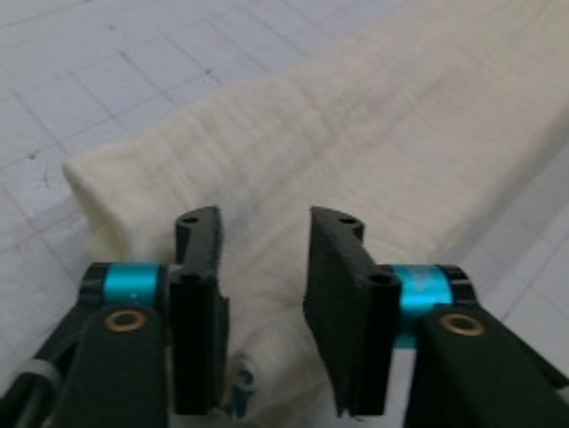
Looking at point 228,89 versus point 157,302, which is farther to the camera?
point 228,89

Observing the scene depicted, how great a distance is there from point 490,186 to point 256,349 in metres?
0.106

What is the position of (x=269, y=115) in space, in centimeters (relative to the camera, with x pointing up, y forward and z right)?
(3.4, 16.1, -0.6)

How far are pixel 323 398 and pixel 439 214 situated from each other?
7.7cm

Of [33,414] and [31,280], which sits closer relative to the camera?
[33,414]

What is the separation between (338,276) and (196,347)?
0.028 m

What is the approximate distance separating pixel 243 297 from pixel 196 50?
10.5cm

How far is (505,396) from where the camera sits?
6.1cm

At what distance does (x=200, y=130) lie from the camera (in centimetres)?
14.2

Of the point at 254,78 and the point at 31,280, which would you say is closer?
the point at 31,280

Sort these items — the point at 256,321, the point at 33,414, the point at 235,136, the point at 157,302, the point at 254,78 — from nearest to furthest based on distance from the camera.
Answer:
the point at 33,414 → the point at 157,302 → the point at 256,321 → the point at 235,136 → the point at 254,78

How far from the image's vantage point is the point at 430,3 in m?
0.229

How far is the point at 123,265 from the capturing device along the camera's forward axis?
0.269 ft

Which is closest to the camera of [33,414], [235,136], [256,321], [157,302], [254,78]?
[33,414]

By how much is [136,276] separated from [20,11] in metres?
0.134

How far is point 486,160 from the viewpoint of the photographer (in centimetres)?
17.6

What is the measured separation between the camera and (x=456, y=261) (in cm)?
13.6

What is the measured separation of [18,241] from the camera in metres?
0.109

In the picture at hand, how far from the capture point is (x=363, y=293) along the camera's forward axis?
0.245 feet

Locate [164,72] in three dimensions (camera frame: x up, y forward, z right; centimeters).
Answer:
(4.9, 15.9, -4.2)

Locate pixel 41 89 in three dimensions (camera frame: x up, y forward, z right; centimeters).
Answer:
(4.0, 14.0, -7.7)

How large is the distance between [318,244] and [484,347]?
3.7 cm

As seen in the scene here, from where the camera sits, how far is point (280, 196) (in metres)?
0.139
